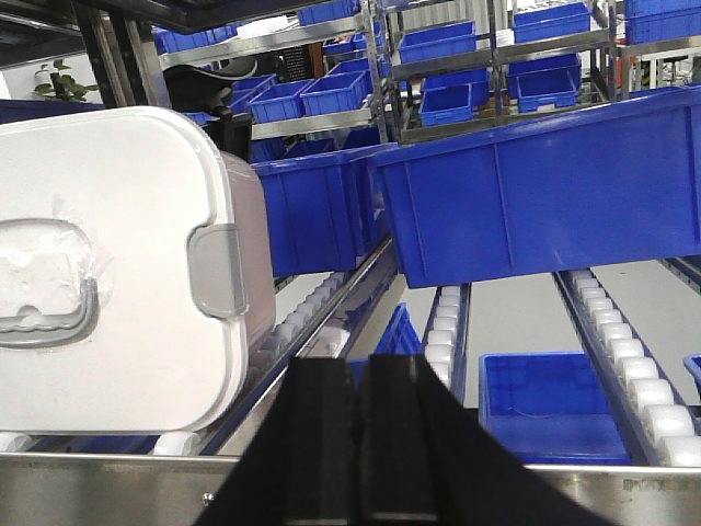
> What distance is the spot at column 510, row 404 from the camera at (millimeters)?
~1054 millimetres
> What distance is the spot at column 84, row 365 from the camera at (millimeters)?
~395 millimetres
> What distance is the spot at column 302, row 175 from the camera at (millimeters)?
~810 millimetres
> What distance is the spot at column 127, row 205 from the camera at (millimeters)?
~371 millimetres
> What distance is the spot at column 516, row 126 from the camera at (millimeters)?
~606 millimetres
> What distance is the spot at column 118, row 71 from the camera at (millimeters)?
~903 millimetres
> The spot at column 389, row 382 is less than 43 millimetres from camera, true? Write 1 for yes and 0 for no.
0
